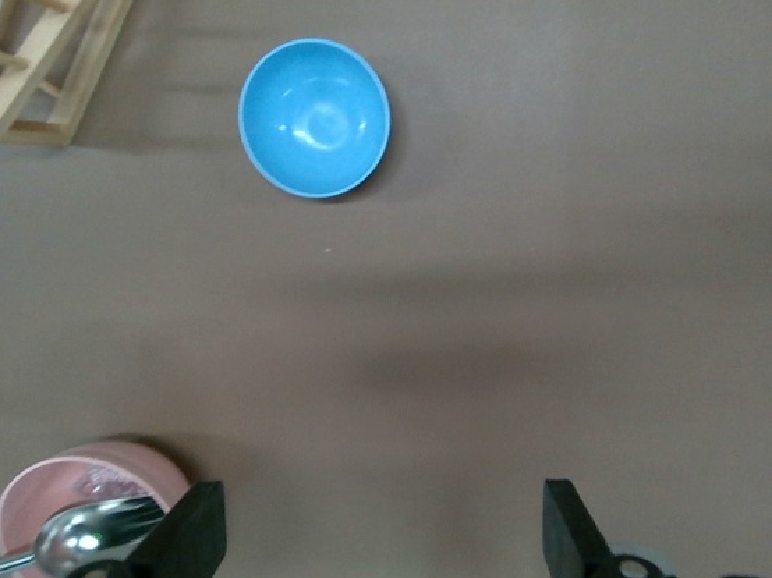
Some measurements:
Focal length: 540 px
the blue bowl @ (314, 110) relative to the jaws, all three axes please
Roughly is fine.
Measured from the fingertips in the gripper frame, the blue bowl lies 9 centimeters to the left, 20 centimeters up and 36 centimeters forward.

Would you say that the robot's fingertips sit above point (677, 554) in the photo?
Yes.

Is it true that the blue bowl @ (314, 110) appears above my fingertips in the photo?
Yes.

